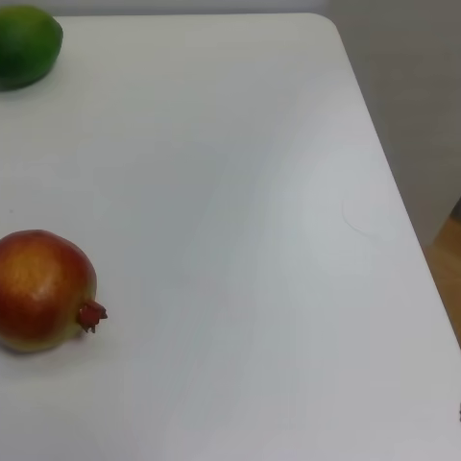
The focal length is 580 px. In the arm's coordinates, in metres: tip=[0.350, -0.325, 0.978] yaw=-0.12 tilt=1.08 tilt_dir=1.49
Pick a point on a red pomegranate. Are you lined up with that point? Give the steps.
Red pomegranate: pixel (35, 288)
Going straight down, the gripper lands: below the picture
Offset right in the picture: about -0.121 m
Offset up in the picture: about 0.138 m
Picture right, in the arm's axes = (cos(yaw), sin(yaw)) = (cos(-0.12), sin(-0.12)) = (0.993, -0.120)
Picture up, in the arm's axes = (-sin(yaw), cos(yaw)) = (0.120, 0.993)
Move = offset right * picture right + offset up * picture up = -0.121 * (0.993, -0.120) + 0.138 * (0.120, 0.993) = (-0.104, 0.152) m
Target = tip + move = (0.350, -0.325) + (-0.104, 0.152) = (0.246, -0.173) m
Length of the move = sqrt((-0.104)^2 + 0.152^2) = 0.184 m
Lined up (within 0.02 m)? 0.184 >= 0.02, so no
